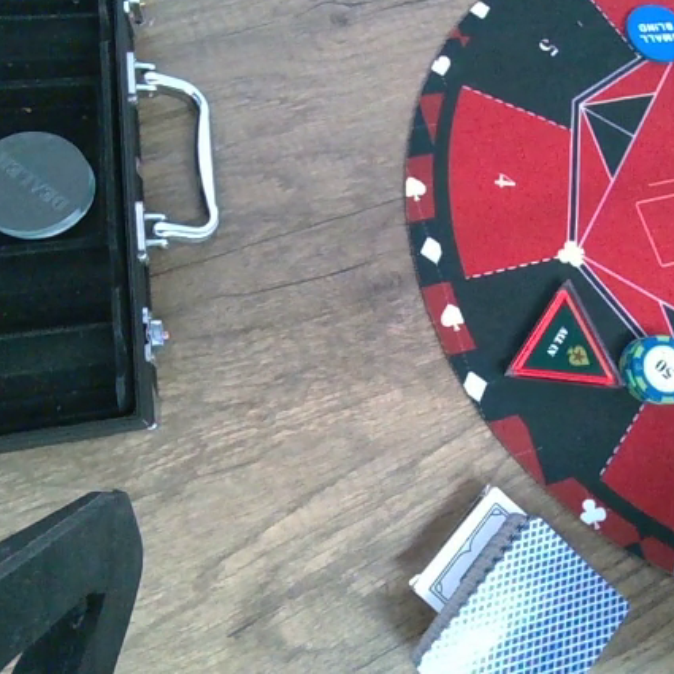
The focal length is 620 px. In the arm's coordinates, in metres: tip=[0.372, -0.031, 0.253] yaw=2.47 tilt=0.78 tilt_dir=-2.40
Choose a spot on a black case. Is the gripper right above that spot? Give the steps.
Black case: at (37, 333)
Going straight down, the gripper lands at: (354, 518)
Error right in the image ≈ -0.159 m
Error up in the image ≈ 0.086 m
Image right, in the arm's axes = (cos(yaw), sin(yaw)) = (cos(2.47), sin(2.47)) = (-0.783, 0.622)
Image up, in the arm's axes = (-sin(yaw), cos(yaw)) = (-0.622, -0.783)
Move = error right × image right + error up × image up = -0.159 × (-0.783, 0.622) + 0.086 × (-0.622, -0.783) = (0.071, -0.166) m
New position = tip + move = (0.372, -0.031) + (0.071, -0.166) = (0.443, -0.197) m
Length of the move = √(0.071² + (-0.166)²) = 0.181 m
Lined up (within 0.02 m)? 0.181 ≥ 0.02, so no
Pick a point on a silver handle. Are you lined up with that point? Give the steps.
Silver handle: at (153, 83)
Going straight down, the gripper lands at: (354, 518)
Error right in the image ≈ -0.123 m
Error up in the image ≈ 0.234 m
Image right, in the arm's axes = (cos(yaw), sin(yaw)) = (cos(2.47), sin(2.47)) = (-0.783, 0.622)
Image up, in the arm's axes = (-sin(yaw), cos(yaw)) = (-0.622, -0.783)
Move = error right × image right + error up × image up = -0.123 × (-0.783, 0.622) + 0.234 × (-0.622, -0.783) = (-0.049, -0.260) m
New position = tip + move = (0.372, -0.031) + (-0.049, -0.260) = (0.323, -0.291) m
Length of the move = √((-0.049)² + (-0.260)²) = 0.265 m
Lined up (within 0.02 m)? 0.265 ≥ 0.02, so no
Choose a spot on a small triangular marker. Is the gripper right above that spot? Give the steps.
Small triangular marker: at (565, 349)
Going straight down, the gripper lands at: (354, 518)
Error right in the image ≈ 0.119 m
Error up in the image ≈ 0.092 m
Image right, in the arm's axes = (cos(yaw), sin(yaw)) = (cos(2.47), sin(2.47)) = (-0.783, 0.622)
Image up, in the arm's axes = (-sin(yaw), cos(yaw)) = (-0.622, -0.783)
Move = error right × image right + error up × image up = 0.119 × (-0.783, 0.622) + 0.092 × (-0.622, -0.783) = (-0.150, 0.002) m
New position = tip + move = (0.372, -0.031) + (-0.150, 0.002) = (0.222, -0.029) m
Length of the move = √((-0.150)² + 0.002²) = 0.150 m
Lined up (within 0.02 m)? 0.150 ≥ 0.02, so no
